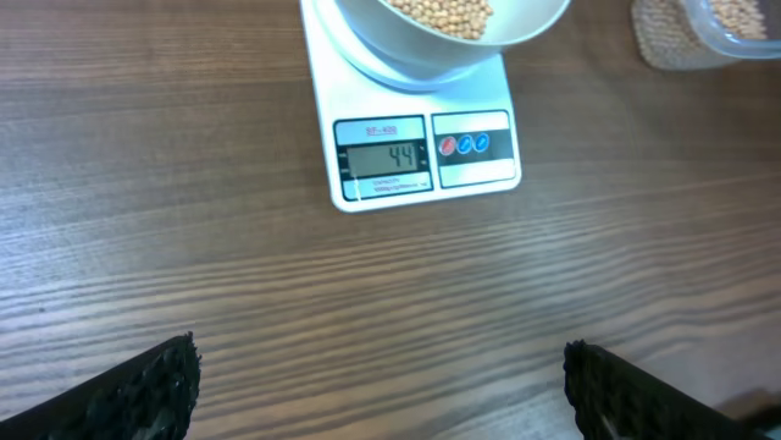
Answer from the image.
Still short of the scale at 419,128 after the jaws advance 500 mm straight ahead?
No.

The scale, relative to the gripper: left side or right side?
right

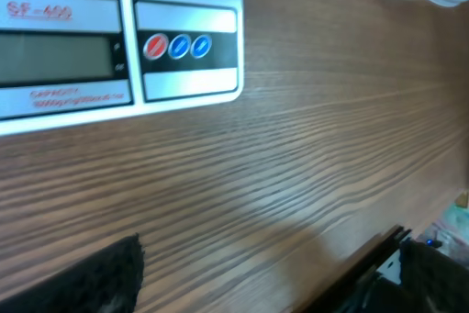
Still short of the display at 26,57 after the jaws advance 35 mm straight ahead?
Yes.

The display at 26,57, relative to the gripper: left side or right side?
left

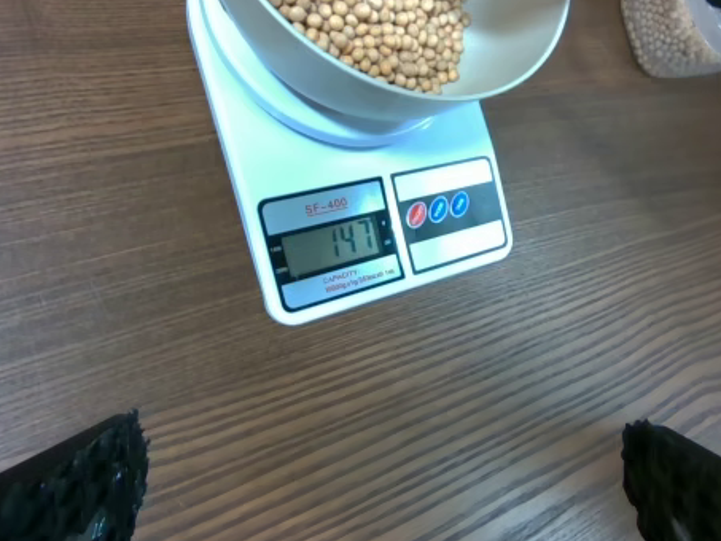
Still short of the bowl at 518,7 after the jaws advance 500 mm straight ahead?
No.

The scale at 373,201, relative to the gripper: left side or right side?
left

